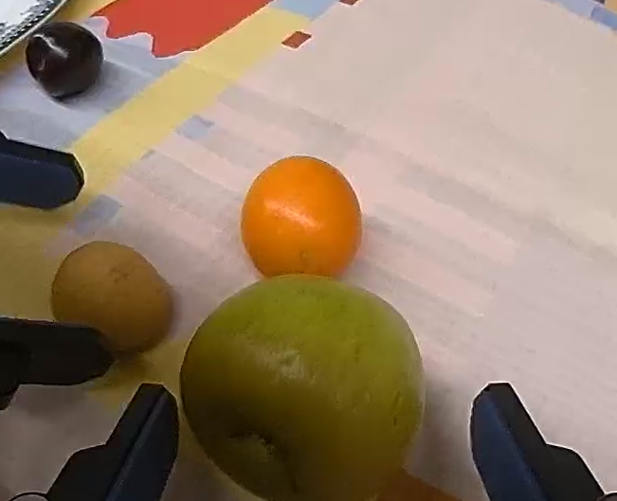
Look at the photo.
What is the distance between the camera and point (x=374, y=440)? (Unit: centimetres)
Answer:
9.8 centimetres
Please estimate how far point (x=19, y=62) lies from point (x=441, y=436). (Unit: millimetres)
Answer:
213 millimetres
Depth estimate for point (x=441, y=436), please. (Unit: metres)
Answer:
0.139 metres
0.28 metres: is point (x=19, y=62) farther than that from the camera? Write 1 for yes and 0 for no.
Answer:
0
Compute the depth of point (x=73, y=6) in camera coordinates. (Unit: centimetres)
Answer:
24.5 centimetres
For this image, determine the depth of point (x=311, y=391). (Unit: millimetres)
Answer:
96 millimetres
